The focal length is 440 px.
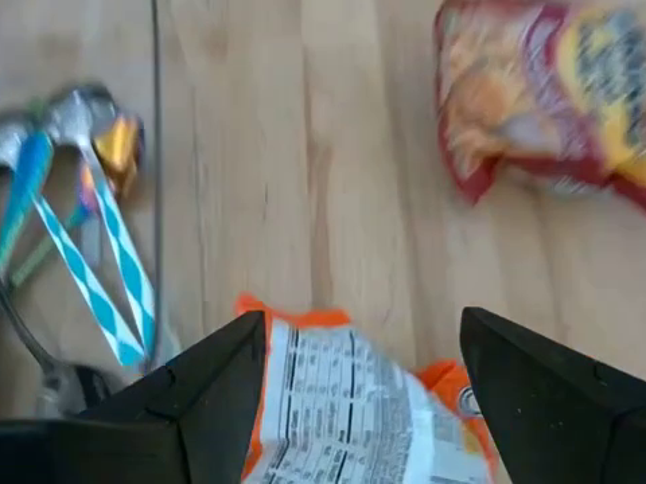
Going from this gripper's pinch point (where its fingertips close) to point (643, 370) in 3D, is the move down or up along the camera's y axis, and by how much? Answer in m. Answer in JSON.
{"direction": "down", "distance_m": 0.037}

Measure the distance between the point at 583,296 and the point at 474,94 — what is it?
0.353 feet

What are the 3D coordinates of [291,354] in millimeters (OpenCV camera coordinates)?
(-11, 39, 151)

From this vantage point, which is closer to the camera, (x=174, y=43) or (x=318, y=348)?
(x=318, y=348)

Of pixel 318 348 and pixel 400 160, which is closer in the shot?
pixel 318 348

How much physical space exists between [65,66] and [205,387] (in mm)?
263

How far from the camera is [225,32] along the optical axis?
0.862 feet

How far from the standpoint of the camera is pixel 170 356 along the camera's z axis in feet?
0.634

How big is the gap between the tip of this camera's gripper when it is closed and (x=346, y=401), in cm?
4.8

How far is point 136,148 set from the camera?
0.745 feet

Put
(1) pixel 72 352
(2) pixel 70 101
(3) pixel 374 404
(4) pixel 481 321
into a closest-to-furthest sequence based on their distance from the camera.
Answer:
(4) pixel 481 321 → (3) pixel 374 404 → (1) pixel 72 352 → (2) pixel 70 101

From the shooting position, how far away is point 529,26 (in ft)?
0.717

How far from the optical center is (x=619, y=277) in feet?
0.681

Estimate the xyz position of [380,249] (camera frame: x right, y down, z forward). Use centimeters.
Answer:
(2.8, 0.4, 21.3)

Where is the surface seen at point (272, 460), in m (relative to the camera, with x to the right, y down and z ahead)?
(-0.016, 0.070, 0.138)

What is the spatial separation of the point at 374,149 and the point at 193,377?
0.185 m

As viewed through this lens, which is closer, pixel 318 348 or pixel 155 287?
pixel 318 348

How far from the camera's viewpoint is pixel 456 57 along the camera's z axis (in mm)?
217

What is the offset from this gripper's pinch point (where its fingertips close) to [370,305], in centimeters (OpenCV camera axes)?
(1.3, 1.0, 9.4)

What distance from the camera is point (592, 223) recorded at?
0.712 feet

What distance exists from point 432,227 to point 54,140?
0.195 metres

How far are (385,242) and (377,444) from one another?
100 mm

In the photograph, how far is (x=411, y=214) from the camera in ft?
0.721

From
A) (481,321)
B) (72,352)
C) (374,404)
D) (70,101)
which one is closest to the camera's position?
(481,321)

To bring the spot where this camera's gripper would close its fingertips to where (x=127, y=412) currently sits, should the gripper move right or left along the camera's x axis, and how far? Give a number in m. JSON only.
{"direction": "left", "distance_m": 0.036}

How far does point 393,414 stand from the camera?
0.472 feet
